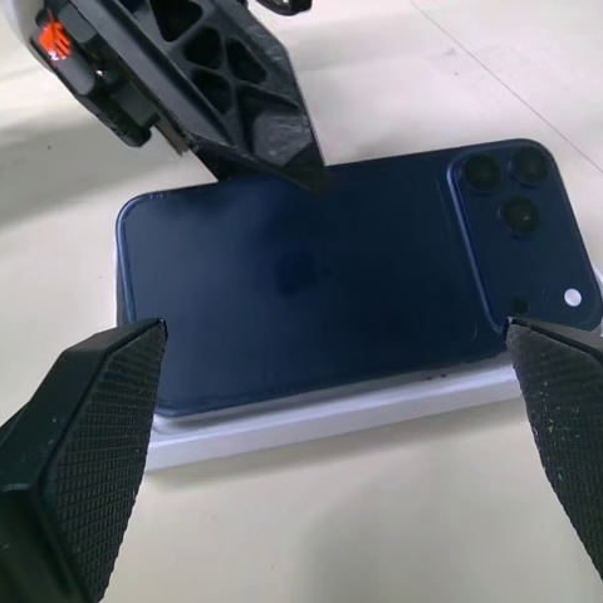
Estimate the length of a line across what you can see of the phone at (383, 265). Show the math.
Actual size ≈ 16.0 cm
Opposite edges: (118, 313), (578, 231)
Apparent size = √((578 - 118)² + (313 - 231)²) = 467 px
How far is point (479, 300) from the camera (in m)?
0.162
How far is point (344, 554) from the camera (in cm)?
14.4
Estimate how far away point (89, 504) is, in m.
0.065
